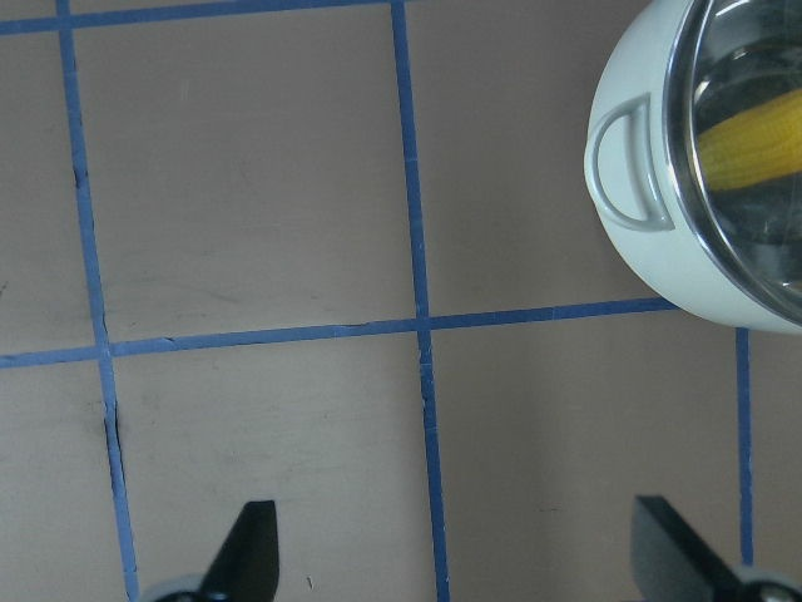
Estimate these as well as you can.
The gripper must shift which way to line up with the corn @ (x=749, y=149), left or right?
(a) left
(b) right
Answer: (b) right
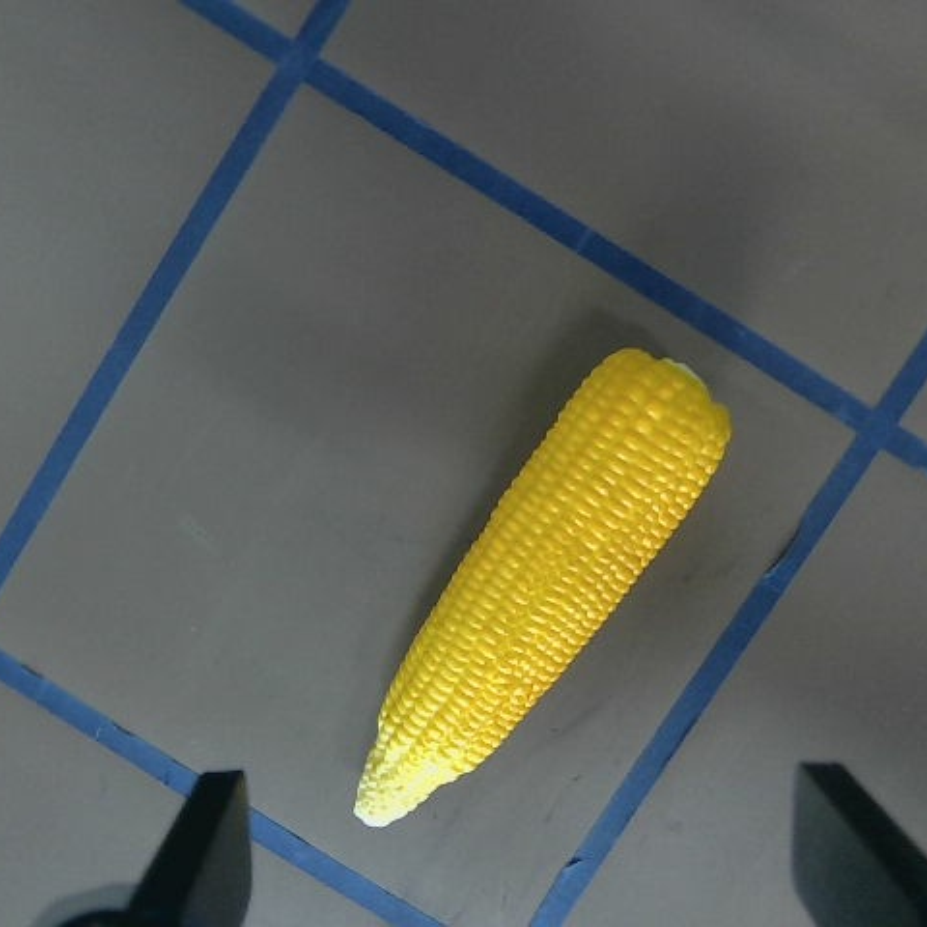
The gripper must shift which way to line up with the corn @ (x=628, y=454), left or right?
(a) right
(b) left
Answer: (a) right
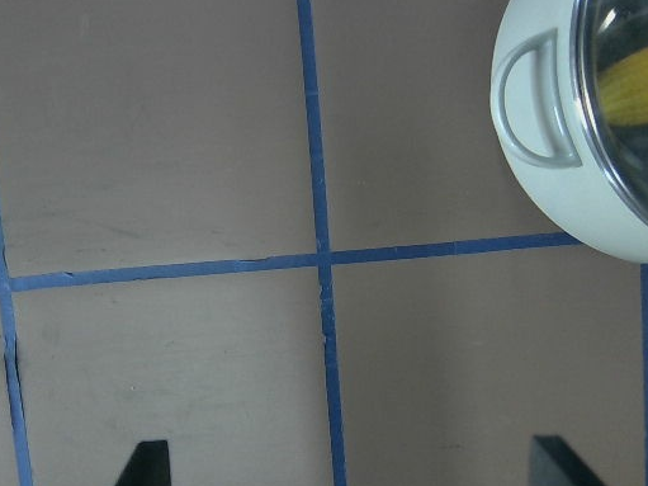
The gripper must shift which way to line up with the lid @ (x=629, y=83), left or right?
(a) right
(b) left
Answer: (a) right
